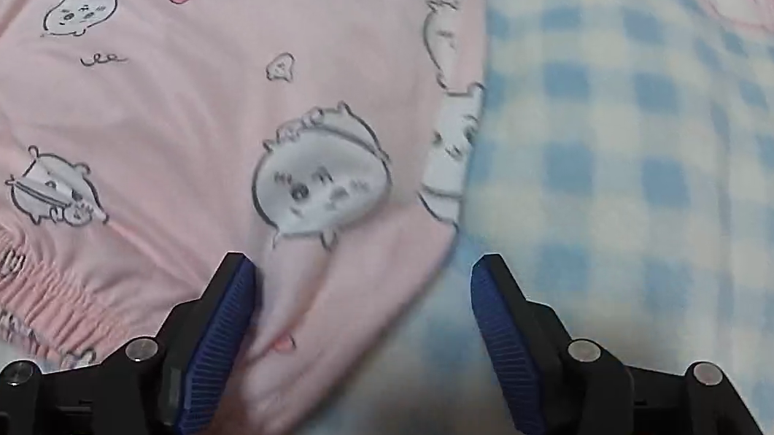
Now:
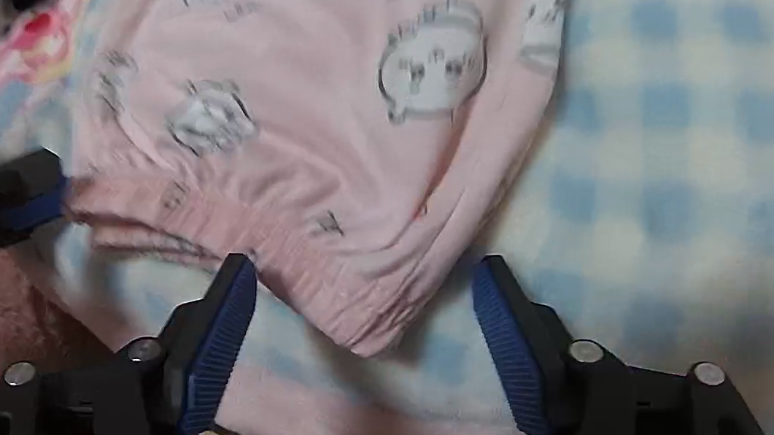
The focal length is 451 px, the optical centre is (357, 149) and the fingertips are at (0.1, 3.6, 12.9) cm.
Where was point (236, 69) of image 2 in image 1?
[85, 133]
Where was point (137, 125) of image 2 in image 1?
out of view
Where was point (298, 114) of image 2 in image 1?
[151, 211]
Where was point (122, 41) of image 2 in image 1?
out of view
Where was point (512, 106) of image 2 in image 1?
[399, 249]
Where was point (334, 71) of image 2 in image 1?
[196, 163]
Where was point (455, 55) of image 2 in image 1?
[342, 180]
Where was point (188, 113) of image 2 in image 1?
[30, 173]
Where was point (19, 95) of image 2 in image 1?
out of view
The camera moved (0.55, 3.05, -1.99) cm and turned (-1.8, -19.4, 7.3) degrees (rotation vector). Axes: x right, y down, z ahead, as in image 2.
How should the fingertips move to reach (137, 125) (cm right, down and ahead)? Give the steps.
Same point in image 1: out of view, so can't triangulate
Depth by eye: about 17.8 cm
Right of the camera: about -9.5 cm
Down from the camera: about -1.0 cm
Offset = (right, down, depth) - fingertips = (-9.5, -1.0, 17.8) - (0.1, 3.6, 12.9) = (-9.6, -4.6, 4.9) cm
Between the fingers? no
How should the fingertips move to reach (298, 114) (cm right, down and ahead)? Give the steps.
Same point in image 1: (151, 211)
Lens distortion: significant, but it mostly cancels in the depth
With the camera's turn undone = (151, 211) rotated by (1.8, 19.4, -7.3) degrees = (324, 206)
Shift in y = 206 - 114 = 92 px
Pixels from centre = 206 - 149 = 57 px
Depth = (focal length * move down - pixels from centre * move ahead) / shift = (451 * 3.05 - 57 * (-1.99)) / 92 = (1375.55 - (-113.43)) / 92 = 1488.98 / 92 = 16.2 cm
Right of the camera = (x - centre x) * depth / focal length = (298 - 357) * 16.2 / 451 = -2.1 cm
Down from the camera = (y - centre y) * depth / focal length = (114 - 149) * 16.2 / 451 = -1.3 cm
Offset = (right, down, depth) - fingertips = (-2.1, -1.3, 16.2) - (0.1, 3.6, 12.9) = (-2.2, -4.9, 3.3) cm
Between the fingers? no
